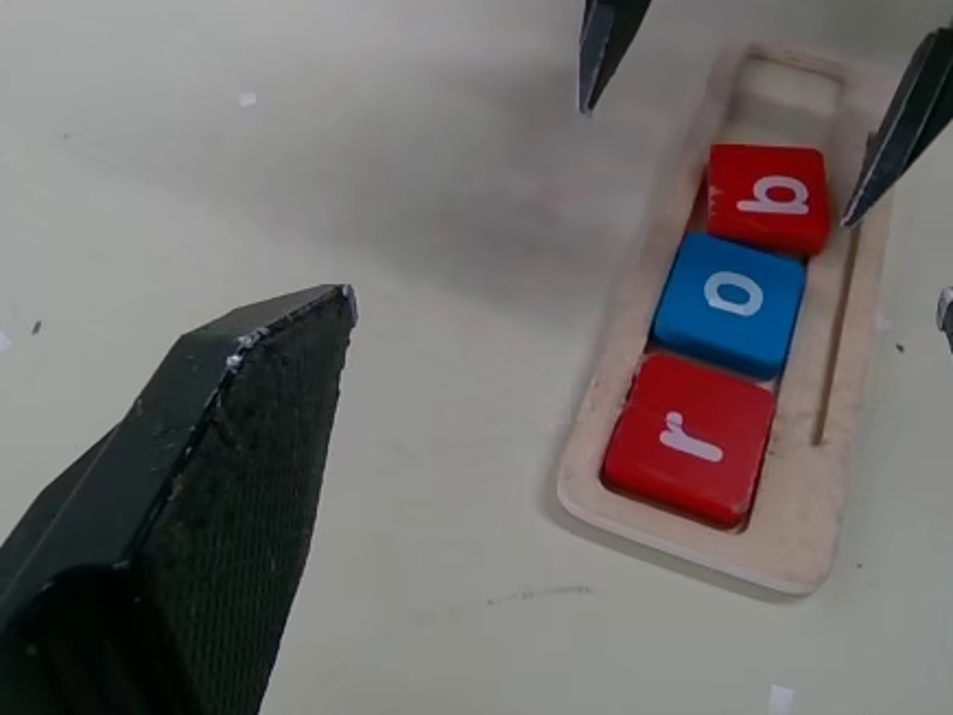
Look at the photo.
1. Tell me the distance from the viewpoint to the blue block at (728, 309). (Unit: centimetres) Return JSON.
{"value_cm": 19.2}
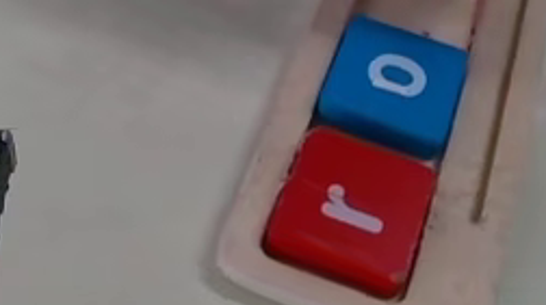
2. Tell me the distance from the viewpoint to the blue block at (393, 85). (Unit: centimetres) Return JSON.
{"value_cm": 19.2}
